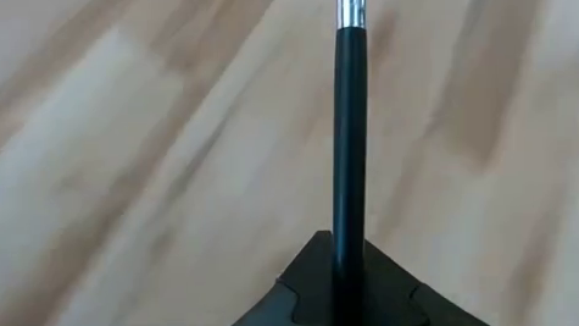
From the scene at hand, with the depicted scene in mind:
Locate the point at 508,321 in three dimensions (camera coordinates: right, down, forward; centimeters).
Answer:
(10.0, 7.2, 17.0)

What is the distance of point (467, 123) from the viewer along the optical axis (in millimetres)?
194

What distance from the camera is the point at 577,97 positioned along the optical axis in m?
0.224

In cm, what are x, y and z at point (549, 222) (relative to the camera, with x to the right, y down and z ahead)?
(13.2, 3.0, 19.2)

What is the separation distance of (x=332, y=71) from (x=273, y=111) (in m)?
0.035

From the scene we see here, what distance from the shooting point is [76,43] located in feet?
0.486

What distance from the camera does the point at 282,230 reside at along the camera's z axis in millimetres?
151

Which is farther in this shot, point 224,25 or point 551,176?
point 551,176

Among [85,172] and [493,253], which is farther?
[493,253]

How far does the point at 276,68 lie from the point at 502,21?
142 mm

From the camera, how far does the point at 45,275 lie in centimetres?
12.5

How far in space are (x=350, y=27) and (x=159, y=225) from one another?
0.095 meters

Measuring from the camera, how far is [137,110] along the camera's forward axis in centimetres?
14.8

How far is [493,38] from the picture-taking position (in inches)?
8.46

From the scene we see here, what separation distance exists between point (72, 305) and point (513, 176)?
19.8 centimetres

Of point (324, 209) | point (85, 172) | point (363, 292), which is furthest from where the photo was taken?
point (324, 209)

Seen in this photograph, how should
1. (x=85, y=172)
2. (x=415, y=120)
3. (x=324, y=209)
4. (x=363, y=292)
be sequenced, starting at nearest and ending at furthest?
1. (x=363, y=292)
2. (x=85, y=172)
3. (x=324, y=209)
4. (x=415, y=120)

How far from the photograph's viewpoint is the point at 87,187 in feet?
0.445

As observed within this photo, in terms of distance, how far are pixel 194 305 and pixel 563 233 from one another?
18.4cm

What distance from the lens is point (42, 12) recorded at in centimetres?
14.7

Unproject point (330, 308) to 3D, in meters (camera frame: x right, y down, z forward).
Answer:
(0.007, 0.024, 0.063)

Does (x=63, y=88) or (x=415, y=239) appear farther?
(x=415, y=239)

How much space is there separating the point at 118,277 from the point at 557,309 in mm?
195
